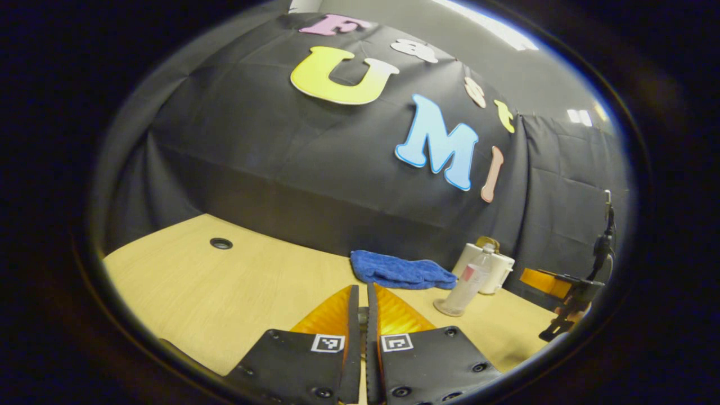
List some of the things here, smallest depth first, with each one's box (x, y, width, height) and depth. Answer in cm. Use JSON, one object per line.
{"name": "clear plastic bottle", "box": [434, 244, 60, 73], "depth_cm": 31.3}
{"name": "blue towel", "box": [350, 250, 107, 40], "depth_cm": 44.2}
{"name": "blue letter M", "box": [395, 94, 83, 97], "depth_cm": 56.0}

